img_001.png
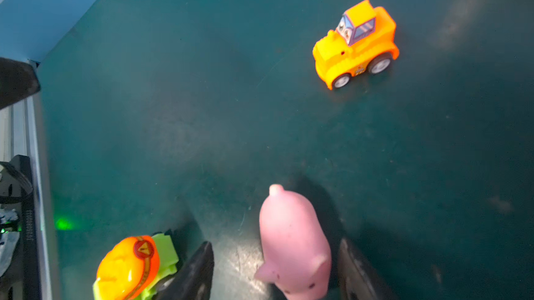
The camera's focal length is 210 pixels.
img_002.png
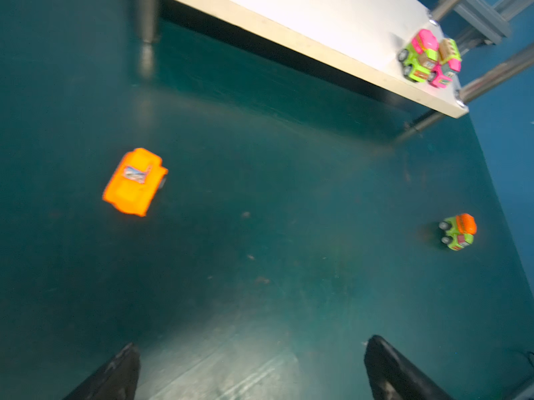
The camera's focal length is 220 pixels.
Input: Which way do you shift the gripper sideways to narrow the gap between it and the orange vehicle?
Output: left
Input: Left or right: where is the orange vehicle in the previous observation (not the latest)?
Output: right
